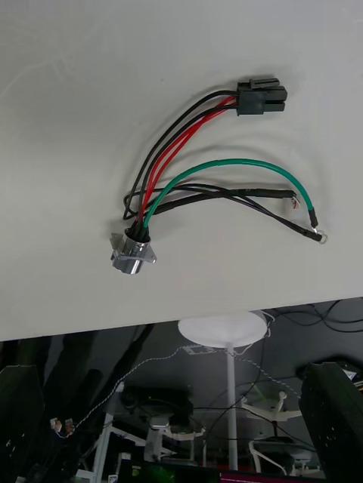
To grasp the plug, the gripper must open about 16 mm.
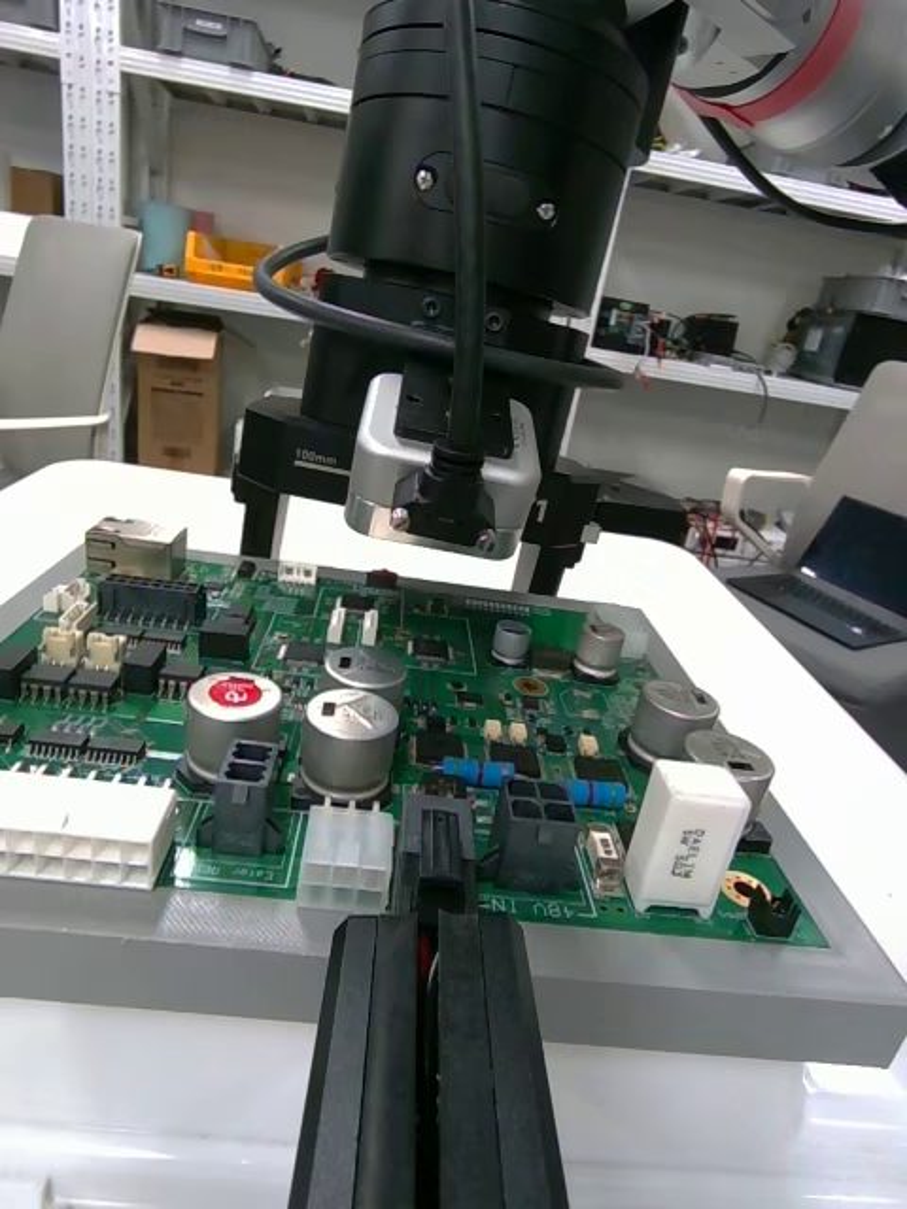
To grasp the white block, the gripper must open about 17 mm.
